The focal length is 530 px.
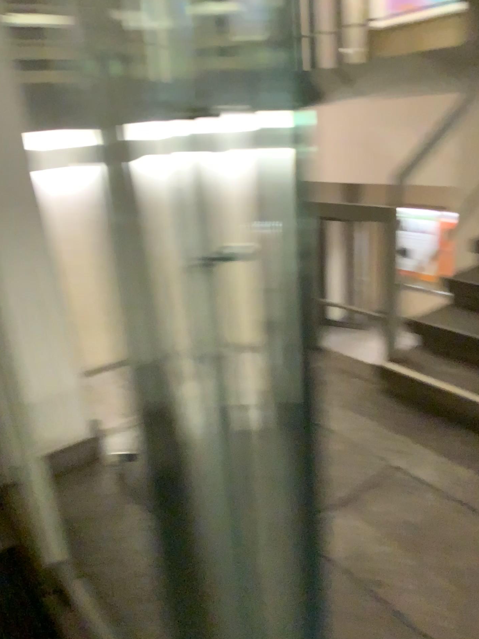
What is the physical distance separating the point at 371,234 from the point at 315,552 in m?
1.63

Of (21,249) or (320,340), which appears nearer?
(21,249)

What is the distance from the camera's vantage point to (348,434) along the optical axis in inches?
98.3

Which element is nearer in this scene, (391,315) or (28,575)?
(28,575)

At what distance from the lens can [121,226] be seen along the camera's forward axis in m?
2.45

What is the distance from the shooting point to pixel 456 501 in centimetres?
200

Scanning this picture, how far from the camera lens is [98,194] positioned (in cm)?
237

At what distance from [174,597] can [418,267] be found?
5.96 ft

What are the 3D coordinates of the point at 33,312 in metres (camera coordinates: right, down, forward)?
(-0.88, -0.03, 2.28)

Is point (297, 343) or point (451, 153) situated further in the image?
point (297, 343)

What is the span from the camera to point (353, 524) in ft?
6.38

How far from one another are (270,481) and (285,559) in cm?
44

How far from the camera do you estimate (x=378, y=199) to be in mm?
2749

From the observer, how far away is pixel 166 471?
7.89 feet

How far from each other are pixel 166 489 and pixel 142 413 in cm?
59

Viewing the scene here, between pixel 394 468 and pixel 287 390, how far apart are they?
0.78 m

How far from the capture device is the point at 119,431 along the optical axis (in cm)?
268

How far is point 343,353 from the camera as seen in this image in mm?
3187

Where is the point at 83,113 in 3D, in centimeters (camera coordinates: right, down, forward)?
(-65, -86, 221)

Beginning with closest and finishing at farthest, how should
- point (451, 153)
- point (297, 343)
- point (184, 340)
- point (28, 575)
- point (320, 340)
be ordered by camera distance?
1. point (184, 340)
2. point (28, 575)
3. point (451, 153)
4. point (297, 343)
5. point (320, 340)

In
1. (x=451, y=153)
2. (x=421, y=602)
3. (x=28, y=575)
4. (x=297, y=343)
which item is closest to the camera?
(x=421, y=602)

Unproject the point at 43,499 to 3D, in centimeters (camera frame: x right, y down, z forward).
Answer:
(-67, 61, 181)

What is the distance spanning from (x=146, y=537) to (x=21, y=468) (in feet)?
1.78
